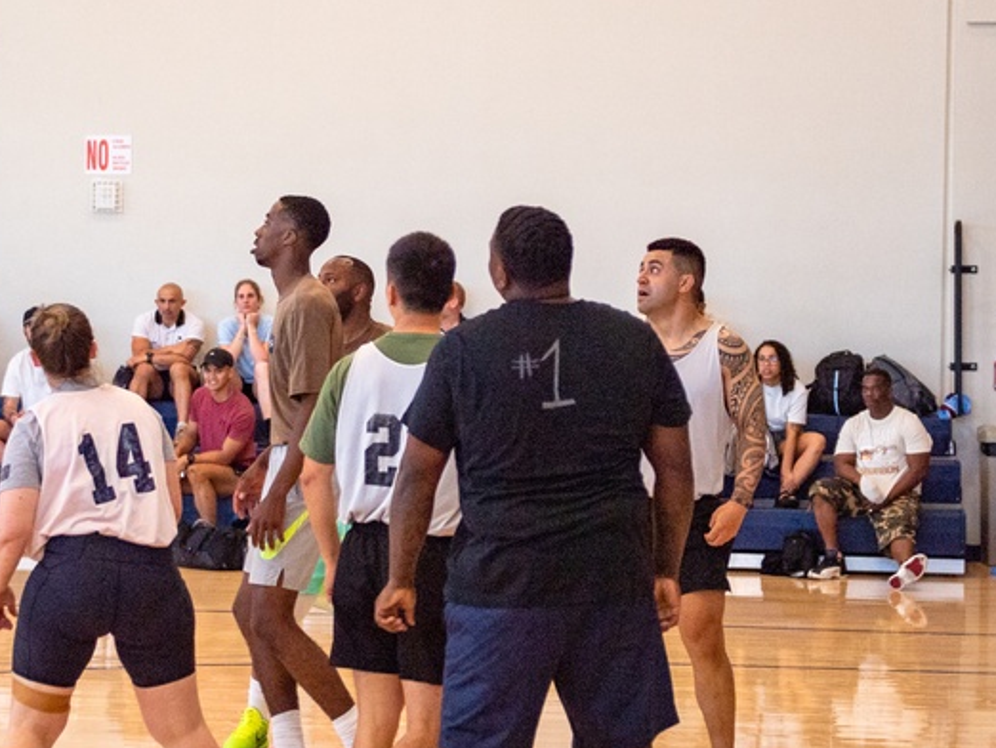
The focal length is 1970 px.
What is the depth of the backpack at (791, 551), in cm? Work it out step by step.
Edge pixels: (764, 555), (822, 554)
True span ≈ 34.8 cm
Span in pixels = sqrt((822 - 764)^2 + (555 - 554)^2) = 58 px
Distance from the camera = focal length * true span / span in pixels = 1970 * 34.8 / 58 = 1182.0 cm
